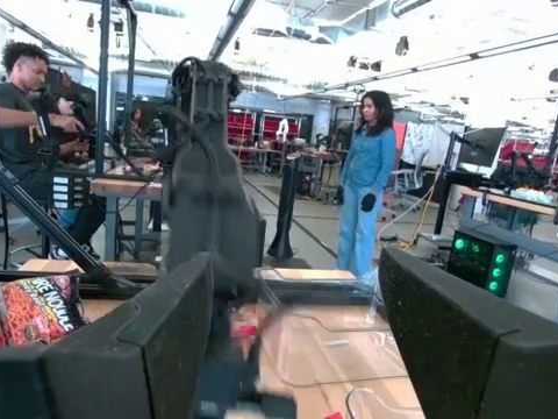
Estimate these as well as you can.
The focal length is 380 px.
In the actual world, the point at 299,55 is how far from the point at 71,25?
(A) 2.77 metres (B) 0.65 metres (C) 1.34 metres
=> A
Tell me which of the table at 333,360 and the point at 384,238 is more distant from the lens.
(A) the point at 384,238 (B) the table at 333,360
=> A
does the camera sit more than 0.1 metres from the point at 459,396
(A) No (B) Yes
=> A
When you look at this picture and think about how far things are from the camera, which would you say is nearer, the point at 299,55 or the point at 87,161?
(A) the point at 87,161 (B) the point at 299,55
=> A
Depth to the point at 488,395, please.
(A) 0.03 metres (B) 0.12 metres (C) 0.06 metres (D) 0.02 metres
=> C
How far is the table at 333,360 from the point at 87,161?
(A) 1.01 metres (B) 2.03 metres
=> B
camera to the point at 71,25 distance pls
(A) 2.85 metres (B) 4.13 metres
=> B
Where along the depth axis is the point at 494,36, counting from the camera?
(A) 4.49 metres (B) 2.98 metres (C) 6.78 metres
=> A
